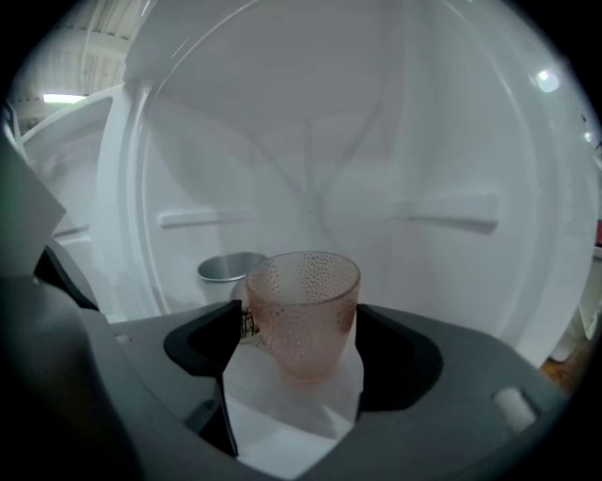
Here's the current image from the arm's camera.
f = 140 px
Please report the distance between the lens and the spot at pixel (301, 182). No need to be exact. Close to 20 cm.
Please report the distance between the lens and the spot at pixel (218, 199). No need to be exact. Close to 18 cm.
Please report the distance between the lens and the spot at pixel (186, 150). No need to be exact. Close to 13 cm.
